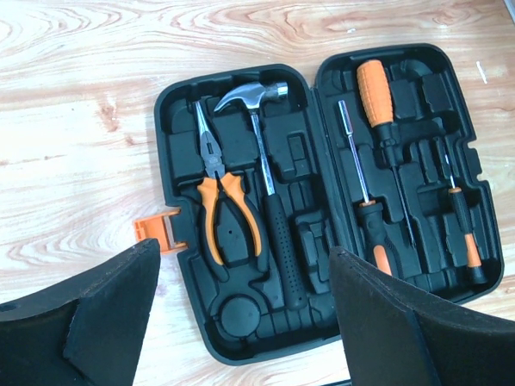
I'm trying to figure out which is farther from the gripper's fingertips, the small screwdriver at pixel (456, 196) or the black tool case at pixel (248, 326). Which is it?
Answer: small screwdriver
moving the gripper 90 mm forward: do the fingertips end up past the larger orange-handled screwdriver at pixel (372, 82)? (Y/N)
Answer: N
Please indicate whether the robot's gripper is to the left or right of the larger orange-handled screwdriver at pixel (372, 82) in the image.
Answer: left
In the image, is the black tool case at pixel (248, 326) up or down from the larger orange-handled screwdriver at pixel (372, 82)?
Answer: down
